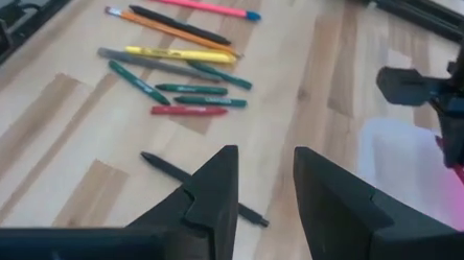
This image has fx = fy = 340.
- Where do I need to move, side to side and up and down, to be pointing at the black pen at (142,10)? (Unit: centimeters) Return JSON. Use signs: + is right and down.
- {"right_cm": -13.6, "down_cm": -0.8}
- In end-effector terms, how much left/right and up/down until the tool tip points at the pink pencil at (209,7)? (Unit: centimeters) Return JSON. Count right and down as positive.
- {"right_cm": -5.0, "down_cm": -0.8}
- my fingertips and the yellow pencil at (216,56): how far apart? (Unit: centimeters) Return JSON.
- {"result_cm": 33.9}
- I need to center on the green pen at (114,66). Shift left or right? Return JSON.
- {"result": "left"}
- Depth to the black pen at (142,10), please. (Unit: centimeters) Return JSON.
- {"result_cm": 45.5}
